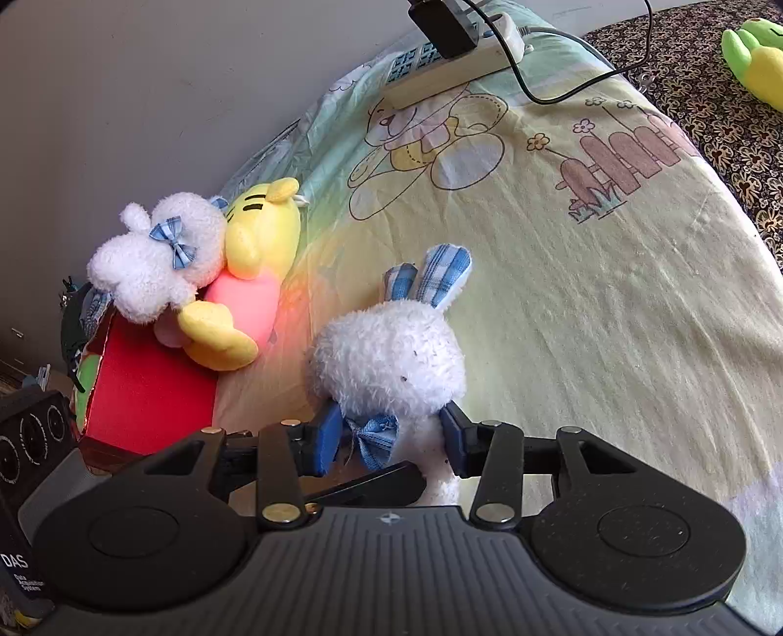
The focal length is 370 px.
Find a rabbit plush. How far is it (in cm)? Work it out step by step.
Pixel: (390, 361)
Edge pixels: (310, 368), (465, 376)
Size in the image = sqrt((465 - 310)^2 + (376 - 368)^2) = 155 px
Physical size ≈ 5.9 cm
Depth = focal length * physical size / size in the image = 370 * 5.9 / 155 = 14.1 cm
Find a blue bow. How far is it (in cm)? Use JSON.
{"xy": [167, 230], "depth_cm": 23.0}
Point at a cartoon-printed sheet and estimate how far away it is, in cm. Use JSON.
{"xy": [618, 306], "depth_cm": 15.1}
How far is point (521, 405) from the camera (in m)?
0.163
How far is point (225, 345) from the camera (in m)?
0.257
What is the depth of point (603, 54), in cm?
38.3
